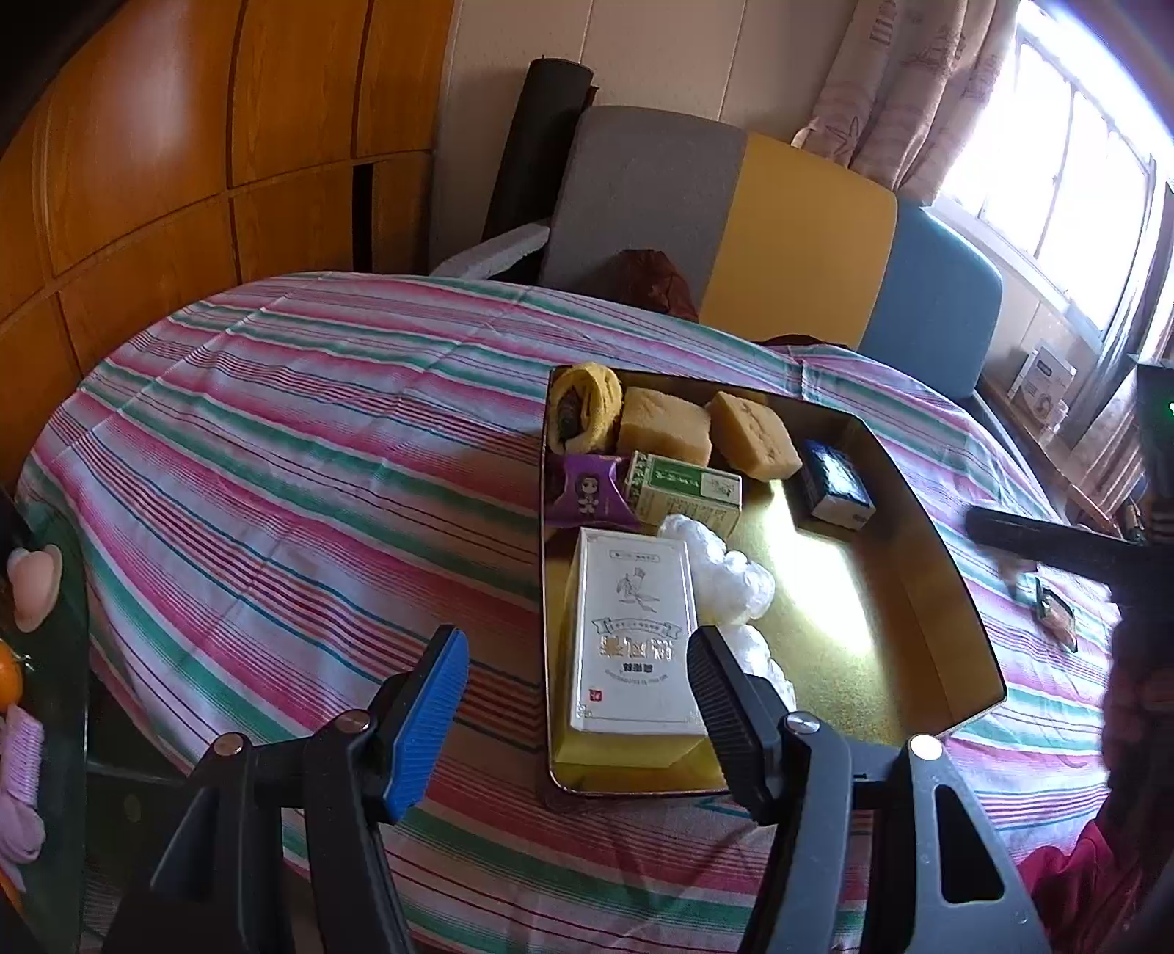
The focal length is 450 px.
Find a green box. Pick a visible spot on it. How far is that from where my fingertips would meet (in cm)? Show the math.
Where the fingertips would meet: at (575, 629), depth ≈ 13.1 cm
Green box: at (686, 492), depth ≈ 26.1 cm
Forward = object depth - fingertip depth = 26.1 - 13.1 = 13.0 cm
Right of the fingertips ≈ 6.5 cm
Down from the fingertips ≈ -4.6 cm
Straight-line distance = √(forward² + right² + down²) = √(13.0² + 6.5² + (-4.6)²) = 15.2 cm
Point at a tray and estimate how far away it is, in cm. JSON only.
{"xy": [844, 623], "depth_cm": 25.5}
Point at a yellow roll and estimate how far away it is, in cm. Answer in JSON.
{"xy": [583, 408], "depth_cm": 27.6}
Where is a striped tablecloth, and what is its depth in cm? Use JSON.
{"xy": [294, 454], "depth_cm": 29.1}
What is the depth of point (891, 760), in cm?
6.2
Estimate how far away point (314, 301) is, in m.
0.479
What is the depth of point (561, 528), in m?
0.255
